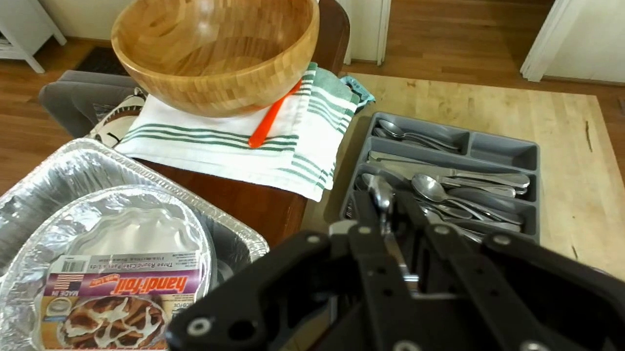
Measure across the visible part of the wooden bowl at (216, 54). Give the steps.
Actual size ≈ 23.5 cm
Opposite edges: (119, 58), (310, 58)
Size in the image = 310 - 119 = 191 px
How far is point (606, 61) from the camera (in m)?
1.94
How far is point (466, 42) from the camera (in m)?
2.25
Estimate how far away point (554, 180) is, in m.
0.65
